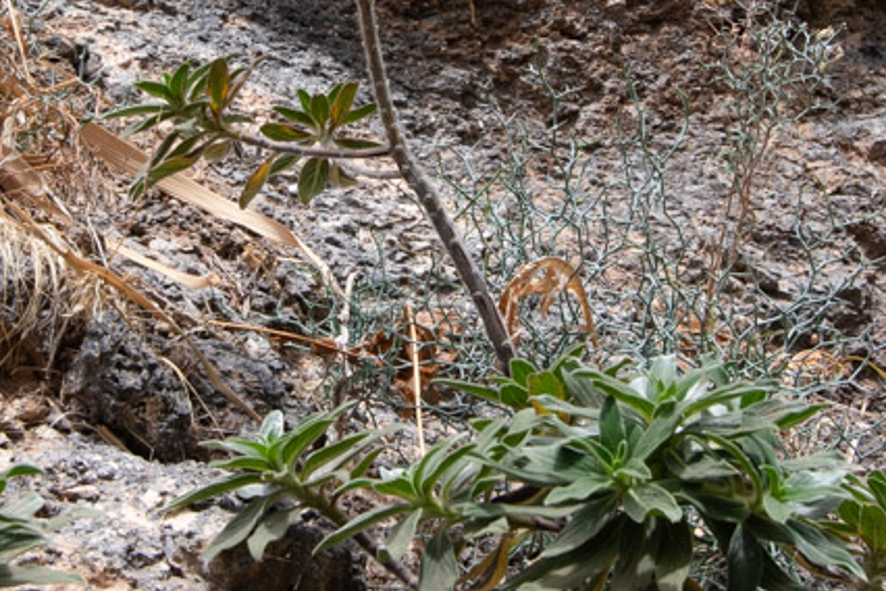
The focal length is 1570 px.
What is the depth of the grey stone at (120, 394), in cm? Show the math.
Edges: (65, 374), (195, 454)
Real size ≈ 20.4 cm
Size in pixels = √((195 - 65)² + (454 - 374)²) = 153 px
Distance = focal length · real size / size in pixels = 1570 · 20.4 / 153 = 209.3 cm
